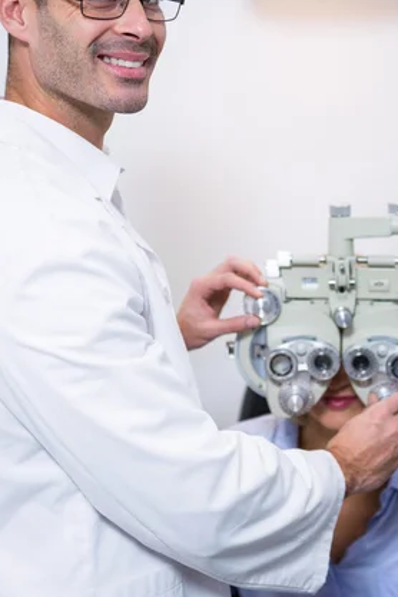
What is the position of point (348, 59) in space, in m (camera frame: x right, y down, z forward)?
(0.28, -0.45, 1.97)

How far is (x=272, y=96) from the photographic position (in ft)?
6.60

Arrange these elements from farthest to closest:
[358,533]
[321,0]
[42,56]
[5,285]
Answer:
[321,0] > [358,533] > [42,56] > [5,285]

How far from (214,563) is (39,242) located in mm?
420

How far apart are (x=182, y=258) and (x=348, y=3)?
59 centimetres

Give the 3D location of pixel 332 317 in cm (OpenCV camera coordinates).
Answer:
(18, 2, 140)

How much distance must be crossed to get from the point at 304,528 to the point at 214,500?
0.54ft

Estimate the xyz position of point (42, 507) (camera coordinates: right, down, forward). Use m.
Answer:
(-0.18, 0.24, 1.23)

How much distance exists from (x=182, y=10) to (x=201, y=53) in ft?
0.29

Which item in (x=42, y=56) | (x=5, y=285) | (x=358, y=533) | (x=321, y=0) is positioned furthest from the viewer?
(x=321, y=0)

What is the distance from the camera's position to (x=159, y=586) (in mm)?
1263

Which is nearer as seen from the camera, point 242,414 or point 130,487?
point 130,487

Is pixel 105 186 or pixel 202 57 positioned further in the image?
pixel 202 57

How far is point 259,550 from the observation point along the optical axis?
125 centimetres

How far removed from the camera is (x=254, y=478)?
3.94 feet

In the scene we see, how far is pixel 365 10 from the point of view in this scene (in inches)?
76.9

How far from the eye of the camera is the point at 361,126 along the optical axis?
1.99 meters

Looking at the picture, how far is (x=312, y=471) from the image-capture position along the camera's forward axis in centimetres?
129

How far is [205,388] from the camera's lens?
2158mm

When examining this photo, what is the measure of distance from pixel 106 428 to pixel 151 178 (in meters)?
1.01

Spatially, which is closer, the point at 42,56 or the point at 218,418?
the point at 42,56

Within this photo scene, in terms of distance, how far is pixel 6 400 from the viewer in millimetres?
1182

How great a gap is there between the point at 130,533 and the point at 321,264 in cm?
44
